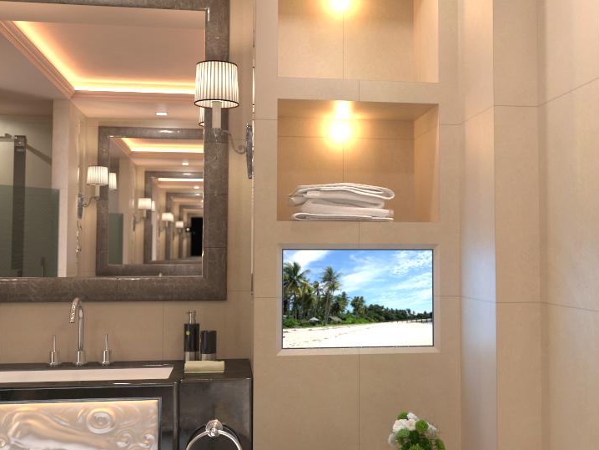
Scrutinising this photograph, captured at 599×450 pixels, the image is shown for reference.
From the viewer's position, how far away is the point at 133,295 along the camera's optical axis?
3057mm

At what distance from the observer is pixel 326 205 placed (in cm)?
270

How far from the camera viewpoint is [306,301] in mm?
2687

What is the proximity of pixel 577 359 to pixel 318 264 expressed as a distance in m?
0.98

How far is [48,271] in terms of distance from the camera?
3047 mm

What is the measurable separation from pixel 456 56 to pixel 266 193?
886 millimetres

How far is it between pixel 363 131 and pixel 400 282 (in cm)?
72

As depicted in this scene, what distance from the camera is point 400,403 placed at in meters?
2.69

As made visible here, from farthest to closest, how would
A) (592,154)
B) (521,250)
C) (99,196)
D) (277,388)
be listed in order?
(99,196) > (277,388) > (521,250) > (592,154)

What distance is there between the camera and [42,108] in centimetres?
307

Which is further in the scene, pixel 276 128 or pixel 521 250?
pixel 276 128

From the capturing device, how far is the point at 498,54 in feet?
7.81

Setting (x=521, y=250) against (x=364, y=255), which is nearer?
(x=521, y=250)

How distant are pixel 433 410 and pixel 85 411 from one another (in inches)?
48.1

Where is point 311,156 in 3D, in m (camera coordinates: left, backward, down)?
(-0.05, -3.07, -0.28)

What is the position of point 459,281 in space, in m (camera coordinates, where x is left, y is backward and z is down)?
(-0.59, -2.72, 0.21)

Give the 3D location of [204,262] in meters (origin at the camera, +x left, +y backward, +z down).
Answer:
(0.39, -3.10, 0.16)

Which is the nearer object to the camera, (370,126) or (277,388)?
(277,388)

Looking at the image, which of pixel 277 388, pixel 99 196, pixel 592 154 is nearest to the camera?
pixel 592 154

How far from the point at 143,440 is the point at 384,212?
1161 mm

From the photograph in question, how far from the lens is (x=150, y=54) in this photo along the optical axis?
3119mm

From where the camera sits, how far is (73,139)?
3077mm

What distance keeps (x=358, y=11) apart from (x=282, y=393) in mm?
1603
